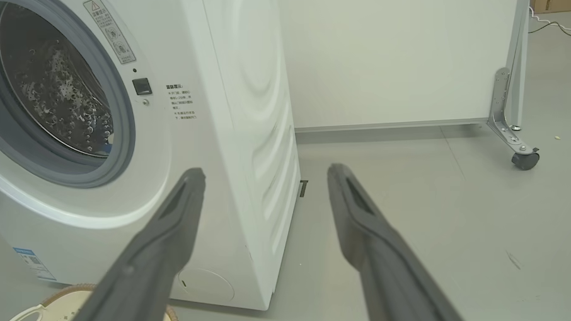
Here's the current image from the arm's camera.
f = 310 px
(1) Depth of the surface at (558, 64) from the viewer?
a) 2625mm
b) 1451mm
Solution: b) 1451mm
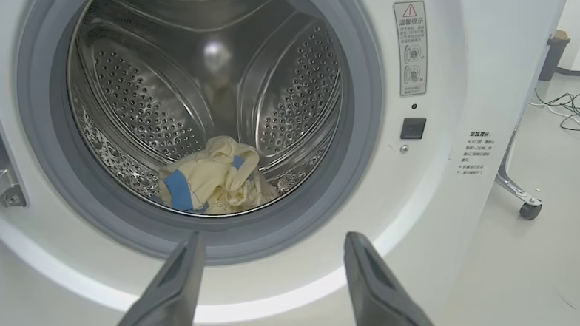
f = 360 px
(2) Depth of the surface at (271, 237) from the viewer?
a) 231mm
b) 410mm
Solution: b) 410mm
